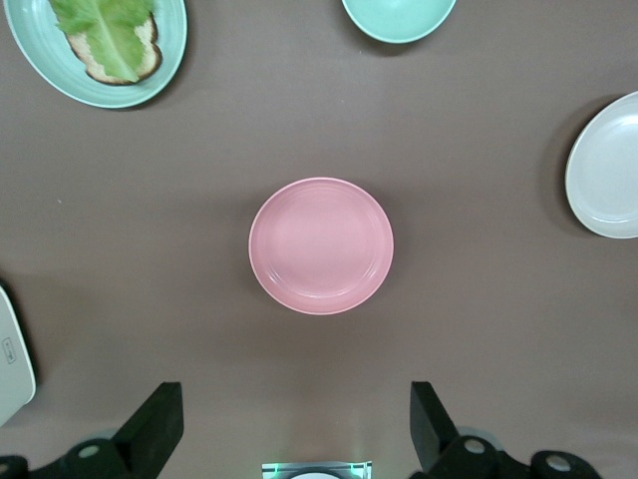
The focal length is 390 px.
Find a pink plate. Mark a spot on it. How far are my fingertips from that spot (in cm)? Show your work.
Where the fingertips would meet: at (297, 390), depth ≈ 16.4 cm
Pink plate: at (322, 245), depth ≈ 55.1 cm
Ahead = object depth − fingertip depth = 55.1 − 16.4 = 38.7 cm
Right of the fingertips ≈ 1.1 cm
Down from the fingertips ≈ -5.9 cm
Distance = √(ahead² + right² + down²) = √(38.7² + 1.1² + (-5.9)²) = 39.2 cm
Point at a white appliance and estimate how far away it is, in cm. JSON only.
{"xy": [11, 358], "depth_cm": 54.9}
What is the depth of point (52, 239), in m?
0.538
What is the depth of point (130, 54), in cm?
43.8
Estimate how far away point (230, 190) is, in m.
0.525
